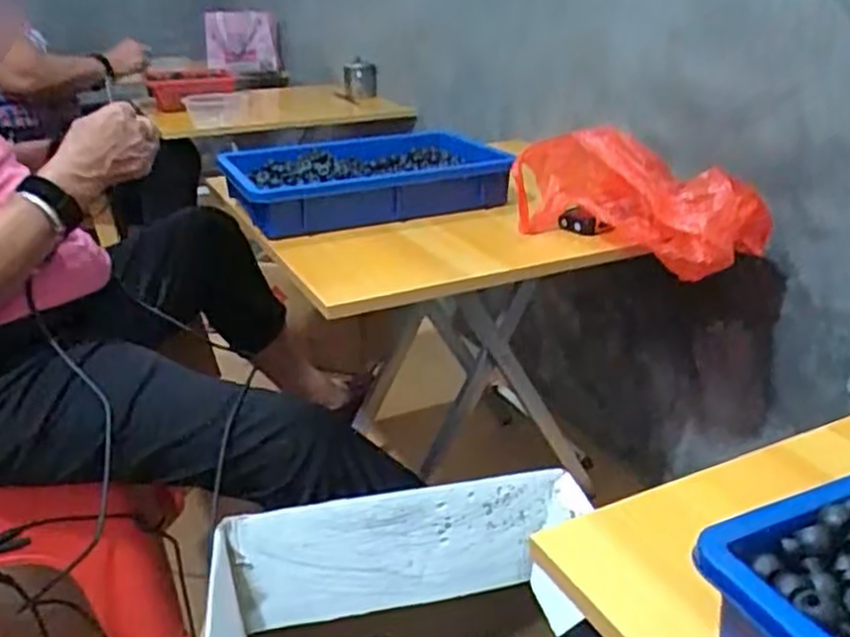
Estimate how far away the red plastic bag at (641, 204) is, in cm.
95.2
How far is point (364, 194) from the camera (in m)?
1.046
